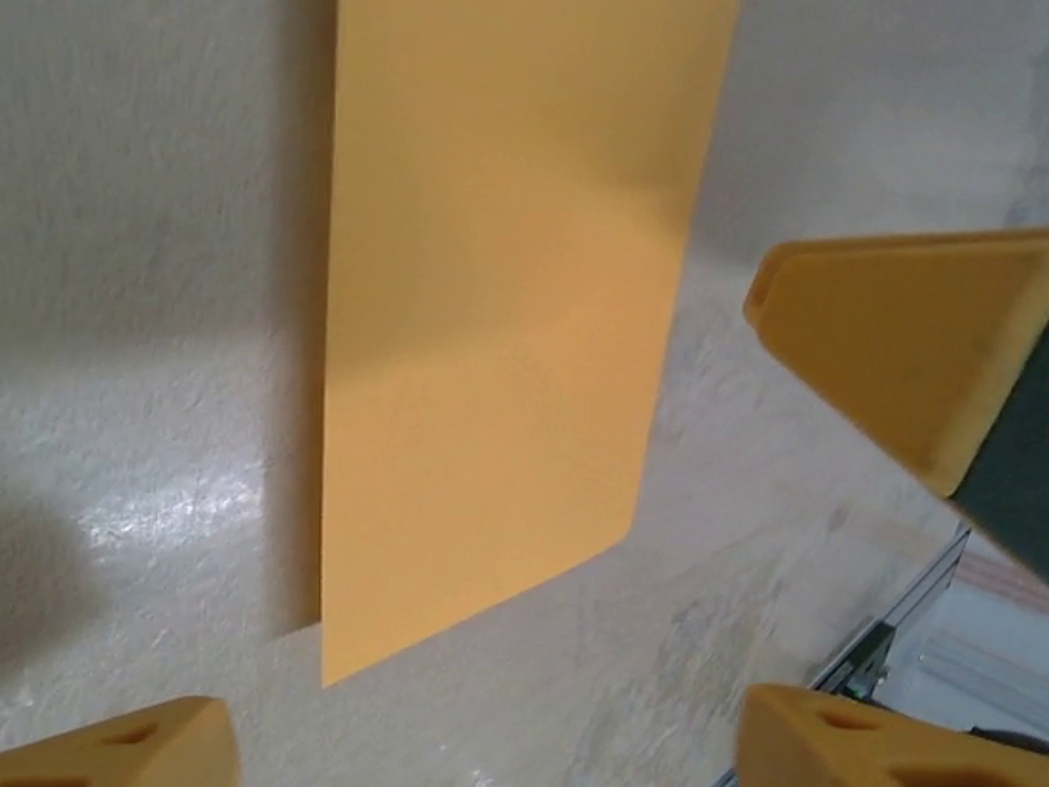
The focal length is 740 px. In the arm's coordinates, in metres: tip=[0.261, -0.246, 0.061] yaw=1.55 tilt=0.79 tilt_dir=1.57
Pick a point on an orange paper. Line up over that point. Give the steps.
Orange paper: pixel (524, 137)
Going straight down, the gripper lands at: (282, 572)
Error right in the picture ≈ 0.054 m
Error up in the picture ≈ 0.065 m
Picture right, in the arm's axes = (cos(yaw), sin(yaw)) = (cos(1.55), sin(1.55)) = (0.021, 1.000)
Picture up, in the arm's axes = (-sin(yaw), cos(yaw)) = (-1.000, 0.021)
Move = error right × picture right + error up × picture up = 0.054 × (0.021, 1.000) + 0.065 × (-1.000, 0.021) = (-0.064, 0.055) m
New position = tip + move = (0.261, -0.246) + (-0.064, 0.055) = (0.197, -0.191) m
Distance to move = √((-0.064)² + 0.055²) = 0.084 m
Already lined up (within 0.02 m)? 0.084 ≥ 0.02, so no
